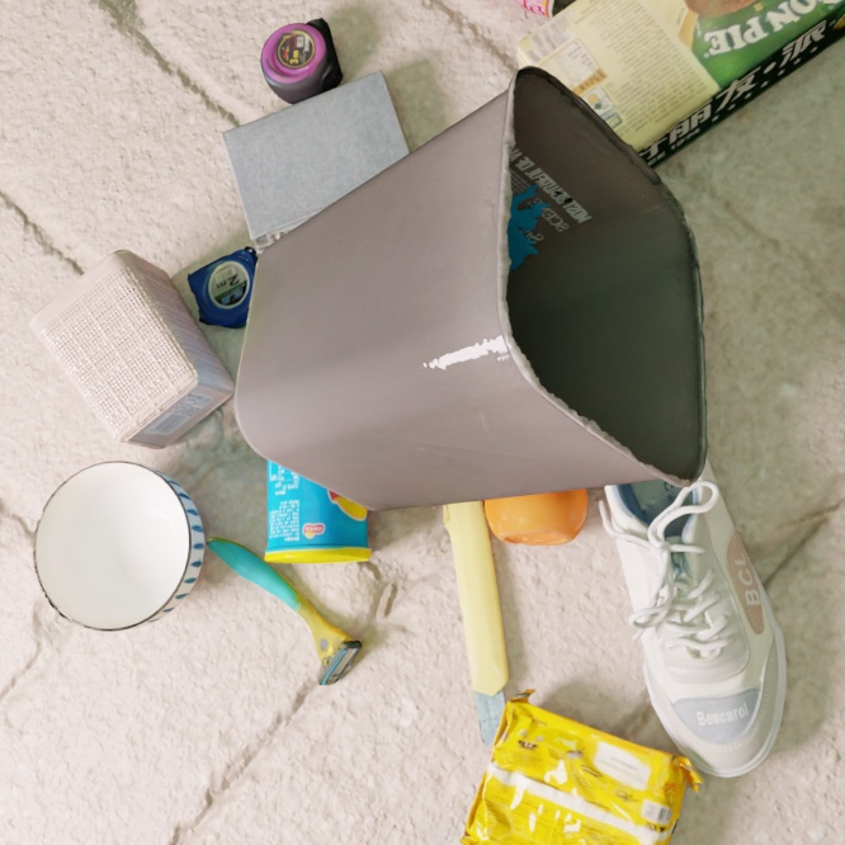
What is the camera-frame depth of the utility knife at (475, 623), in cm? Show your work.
Edges: (455, 504), (494, 739)
Physical size across the view ≈ 15.9 cm
Size in the image = √((494 − 455)² + (739 − 504)²) = 238 px
Focal length ≈ 1160 px
Depth = focal length × physical size ÷ size in the image = 1160 × 15.9 ÷ 238 = 77.5 cm
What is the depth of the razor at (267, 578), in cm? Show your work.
Edges: (218, 537), (337, 681)
Physical size across the view ≈ 12.9 cm
Size in the image = √((337 − 218)² + (681 − 537)²) = 187 px
Depth = focal length × physical size ÷ size in the image = 1160 × 12.9 ÷ 187 = 80.0 cm
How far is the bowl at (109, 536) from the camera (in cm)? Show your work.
Edges: (33, 545), (206, 545)
Physical size across the view ≈ 12.1 cm
Size in the image = 206 − 33 = 173 px
Depth = focal length × physical size ÷ size in the image = 1160 × 12.1 ÷ 173 = 81.1 cm
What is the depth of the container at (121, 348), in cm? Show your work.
Edges: (82, 276), (191, 429)
Physical size across the view ≈ 13.4 cm
Size in the image = √((191 − 82)² + (429 − 276)²) = 188 px
Depth = focal length × physical size ÷ size in the image = 1160 × 13.4 ÷ 188 = 82.7 cm
